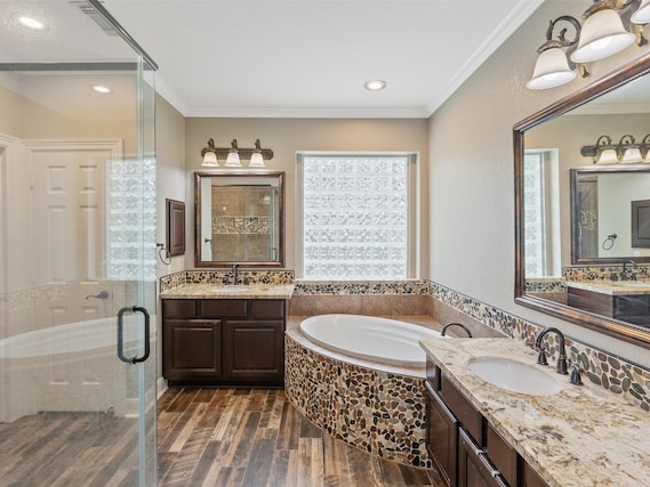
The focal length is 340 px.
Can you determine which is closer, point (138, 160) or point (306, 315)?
point (138, 160)

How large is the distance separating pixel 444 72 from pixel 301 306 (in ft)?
8.36

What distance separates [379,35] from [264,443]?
2.86 meters

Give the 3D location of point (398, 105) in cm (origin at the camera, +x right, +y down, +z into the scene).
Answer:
(74, -142, 354)

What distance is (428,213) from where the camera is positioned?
12.2ft

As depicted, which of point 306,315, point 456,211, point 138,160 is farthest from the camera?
point 306,315

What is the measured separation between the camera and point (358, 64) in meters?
2.64

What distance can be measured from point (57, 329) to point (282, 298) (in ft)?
6.00

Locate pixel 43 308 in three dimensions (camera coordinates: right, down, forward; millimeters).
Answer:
(-1206, 279, 1412)

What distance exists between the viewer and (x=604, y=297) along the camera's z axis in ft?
5.01

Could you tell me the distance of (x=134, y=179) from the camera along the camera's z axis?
1762mm

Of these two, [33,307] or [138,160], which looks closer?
[33,307]

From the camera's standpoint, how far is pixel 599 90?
1.52m

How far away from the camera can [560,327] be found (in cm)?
177

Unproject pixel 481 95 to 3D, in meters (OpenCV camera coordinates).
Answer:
(1.13, -1.08, 2.52)

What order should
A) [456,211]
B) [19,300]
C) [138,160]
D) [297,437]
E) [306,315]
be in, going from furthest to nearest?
1. [306,315]
2. [456,211]
3. [297,437]
4. [138,160]
5. [19,300]

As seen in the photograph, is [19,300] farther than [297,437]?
No

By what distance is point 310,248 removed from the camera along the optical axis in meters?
3.76

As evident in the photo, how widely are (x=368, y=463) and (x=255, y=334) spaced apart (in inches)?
56.4

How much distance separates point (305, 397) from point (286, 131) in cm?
261

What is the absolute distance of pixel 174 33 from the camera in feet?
7.22

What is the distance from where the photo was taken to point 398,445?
2189 mm

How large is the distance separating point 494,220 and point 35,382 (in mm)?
2652
